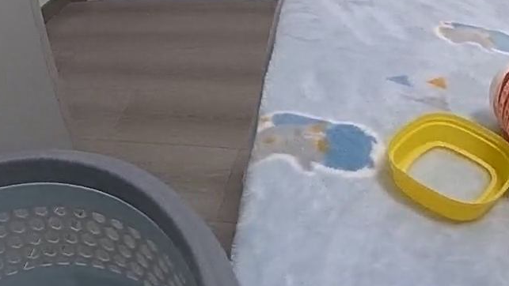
- How wide is the yellow lid @ column 446, row 131, for grasping purposes?
A: 44 millimeters
B: 71 millimeters
C: 28 millimeters
D: 114 millimeters
- B
- I want to know how far the yellow lid @ column 446, row 131 is from the camera.
A: 71 millimeters
B: 295 millimeters
C: 145 millimeters
- B
- What is the true 3D distance from the yellow lid @ column 446, row 131 to the grey perforated basket @ column 2, row 267?
A: 656 millimeters
B: 313 millimeters
C: 2879 millimeters
D: 1374 millimeters
- B
